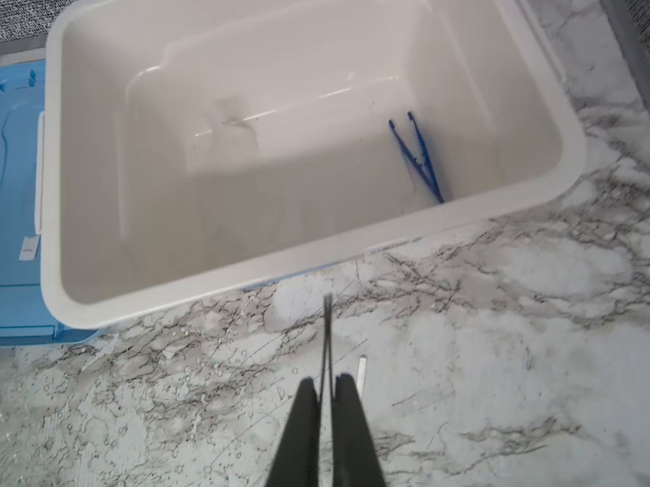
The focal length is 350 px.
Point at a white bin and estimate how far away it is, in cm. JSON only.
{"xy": [231, 73], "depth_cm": 35.8}
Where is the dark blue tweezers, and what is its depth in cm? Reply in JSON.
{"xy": [429, 179], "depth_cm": 37.3}
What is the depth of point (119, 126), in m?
0.300
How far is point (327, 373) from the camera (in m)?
0.331
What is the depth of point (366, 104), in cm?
40.7
